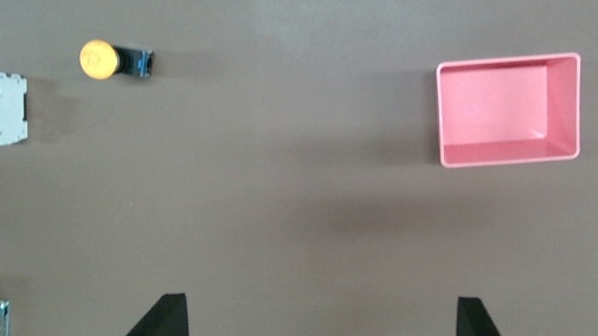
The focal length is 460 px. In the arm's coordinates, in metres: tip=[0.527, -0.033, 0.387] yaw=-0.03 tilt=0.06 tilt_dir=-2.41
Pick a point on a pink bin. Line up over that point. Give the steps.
Pink bin: at (508, 110)
Where the gripper would land: (359, 139)
Error right in the image ≈ 0.175 m
Error up in the image ≈ 0.032 m
Image right, in the arm's axes = (cos(yaw), sin(yaw)) = (cos(-0.03), sin(-0.03)) = (1.000, -0.030)
Image up, in the arm's axes = (-sin(yaw), cos(yaw)) = (0.030, 1.000)
Move = error right × image right + error up × image up = 0.175 × (1.000, -0.030) + 0.032 × (0.030, 1.000) = (0.176, 0.027) m
Target = tip + move = (0.527, -0.033) + (0.176, 0.027) = (0.703, -0.006) m
Length of the move = √(0.176² + 0.027²) = 0.178 m
Lined up already (within 0.02 m)? 0.178 ≥ 0.02, so no
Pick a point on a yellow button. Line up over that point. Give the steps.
Yellow button: at (100, 59)
Where the gripper would land: (359, 139)
Error right in the image ≈ -0.262 m
Error up in the image ≈ 0.097 m
Image right, in the arm's axes = (cos(yaw), sin(yaw)) = (cos(-0.03), sin(-0.03)) = (1.000, -0.030)
Image up, in the arm's axes = (-sin(yaw), cos(yaw)) = (0.030, 1.000)
Move = error right × image right + error up × image up = -0.262 × (1.000, -0.030) + 0.097 × (0.030, 1.000) = (-0.259, 0.105) m
Target = tip + move = (0.527, -0.033) + (-0.259, 0.105) = (0.268, 0.072) m
Length of the move = √((-0.259)² + 0.105²) = 0.279 m
Lined up already (within 0.02 m)? 0.279 ≥ 0.02, so no
